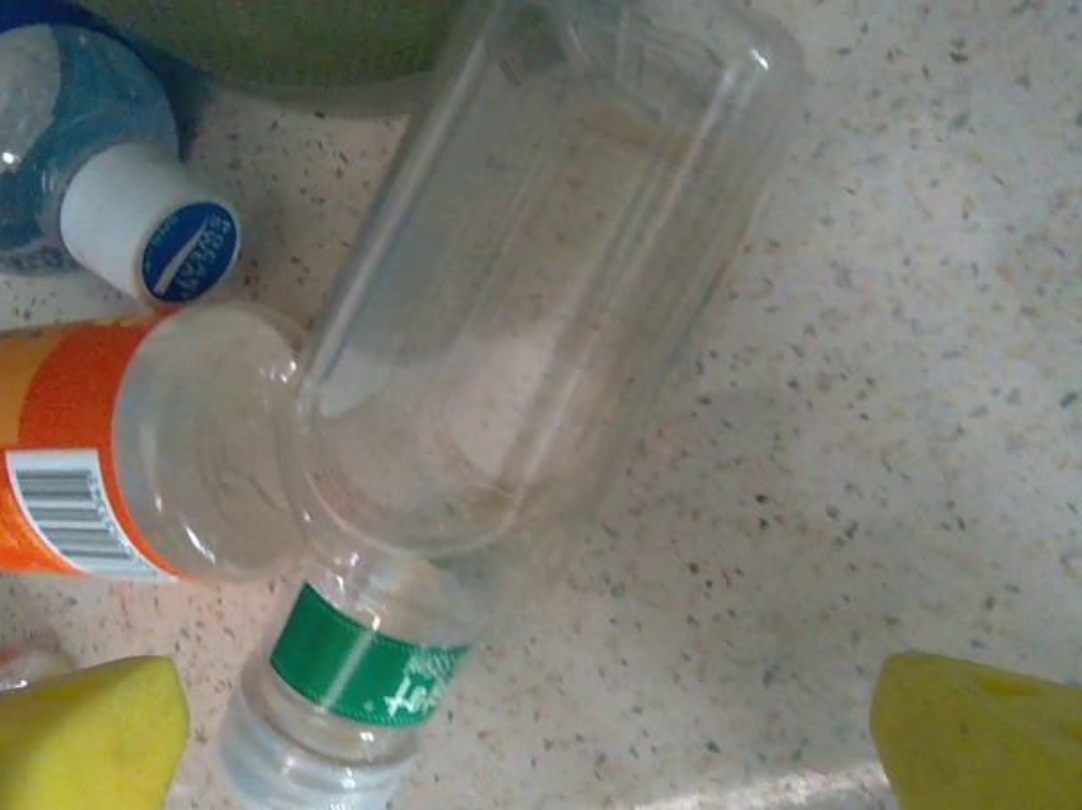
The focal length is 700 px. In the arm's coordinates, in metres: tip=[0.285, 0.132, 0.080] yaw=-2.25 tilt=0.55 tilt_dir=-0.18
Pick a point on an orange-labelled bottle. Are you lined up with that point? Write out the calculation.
Orange-labelled bottle: pixel (70, 469)
Spot straight below the gripper: (609, 588)
Offset right in the image ≈ -0.086 m
Offset up in the image ≈ 0.030 m
Image right, in the arm's axes = (cos(yaw), sin(yaw)) = (cos(-2.25), sin(-2.25)) = (-0.628, -0.778)
Image up, in the arm's axes = (-sin(yaw), cos(yaw)) = (0.778, -0.628)
Move = offset right × image right + offset up × image up = -0.086 × (-0.628, -0.778) + 0.030 × (0.778, -0.628) = (0.077, 0.048) m
Goal = tip + move = (0.285, 0.132) + (0.077, 0.048) = (0.362, 0.180) m
Length of the move = √(0.077² + 0.048²) = 0.091 m
Lined up (within 0.02 m)? 0.091 ≥ 0.02, so no
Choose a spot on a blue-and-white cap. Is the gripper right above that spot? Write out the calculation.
Blue-and-white cap: pixel (144, 221)
Spot straight below the gripper: (609, 588)
Offset right in the image ≈ -0.083 m
Offset up in the image ≈ 0.078 m
Image right, in the arm's axes = (cos(yaw), sin(yaw)) = (cos(-2.25), sin(-2.25)) = (-0.628, -0.778)
Image up, in the arm's axes = (-sin(yaw), cos(yaw)) = (0.778, -0.628)
Move = offset right × image right + offset up × image up = -0.083 × (-0.628, -0.778) + 0.078 × (0.778, -0.628) = (0.113, 0.016) m
Goal = tip + move = (0.285, 0.132) + (0.113, 0.016) = (0.398, 0.148) m
Length of the move = √(0.113² + 0.016²) = 0.114 m
Lined up (within 0.02 m)? 0.114 ≥ 0.02, so no
